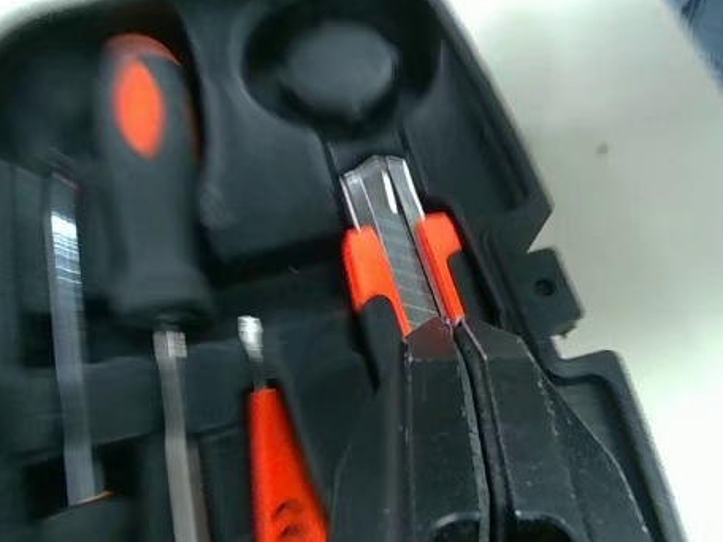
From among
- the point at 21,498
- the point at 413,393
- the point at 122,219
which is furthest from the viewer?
the point at 122,219

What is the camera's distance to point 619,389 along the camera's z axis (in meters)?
0.131

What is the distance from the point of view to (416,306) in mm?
149

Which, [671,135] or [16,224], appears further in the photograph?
[671,135]

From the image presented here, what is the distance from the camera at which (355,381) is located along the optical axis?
0.141m

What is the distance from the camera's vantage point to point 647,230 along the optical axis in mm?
178

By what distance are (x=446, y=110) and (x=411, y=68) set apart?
0.067 feet

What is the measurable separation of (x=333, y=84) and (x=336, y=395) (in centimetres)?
9.1

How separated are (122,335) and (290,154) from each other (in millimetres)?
62

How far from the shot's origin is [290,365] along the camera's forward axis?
0.470ft

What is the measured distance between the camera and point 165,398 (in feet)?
0.467

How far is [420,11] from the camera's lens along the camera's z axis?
0.186 m

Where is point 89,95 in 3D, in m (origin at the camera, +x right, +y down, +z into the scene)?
(-0.075, -0.049, 0.182)

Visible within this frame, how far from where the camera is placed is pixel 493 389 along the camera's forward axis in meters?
0.070

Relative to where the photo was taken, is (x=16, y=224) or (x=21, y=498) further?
(x=16, y=224)

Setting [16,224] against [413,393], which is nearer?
[413,393]

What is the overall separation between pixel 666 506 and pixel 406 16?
0.487ft

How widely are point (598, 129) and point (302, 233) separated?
0.333 ft

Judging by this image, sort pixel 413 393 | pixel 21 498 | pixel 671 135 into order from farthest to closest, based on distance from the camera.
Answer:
pixel 671 135 > pixel 21 498 > pixel 413 393

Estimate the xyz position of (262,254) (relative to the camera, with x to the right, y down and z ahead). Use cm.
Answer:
(-2.5, -0.4, 16.2)

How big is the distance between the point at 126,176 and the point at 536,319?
0.108 meters

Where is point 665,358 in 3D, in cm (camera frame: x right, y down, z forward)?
(8.0, 2.3, 16.0)

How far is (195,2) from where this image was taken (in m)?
0.190
